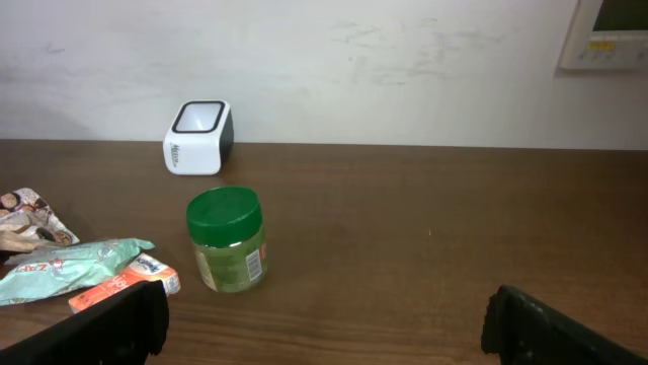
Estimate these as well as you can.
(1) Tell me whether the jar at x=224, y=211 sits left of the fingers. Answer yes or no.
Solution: Yes
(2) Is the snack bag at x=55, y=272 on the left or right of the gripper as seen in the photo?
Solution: Should be left.
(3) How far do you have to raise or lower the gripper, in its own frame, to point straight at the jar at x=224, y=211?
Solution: The gripper's vertical error to the jar at x=224, y=211, expressed in its own frame, is 7.3 centimeters down.
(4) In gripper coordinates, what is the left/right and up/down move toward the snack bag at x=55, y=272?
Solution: Shift 24.2 centimeters left and 12.6 centimeters down.
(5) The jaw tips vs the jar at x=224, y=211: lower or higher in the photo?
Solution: The jaw tips are lower in the photo.
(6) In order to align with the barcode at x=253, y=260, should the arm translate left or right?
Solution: I'm going with left.
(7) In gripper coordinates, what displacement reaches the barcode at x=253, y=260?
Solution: Shift 6.4 centimeters left, 12.1 centimeters down and 17.4 centimeters forward.
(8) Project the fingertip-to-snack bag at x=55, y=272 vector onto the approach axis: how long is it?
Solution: Around 16.1 centimeters forward.
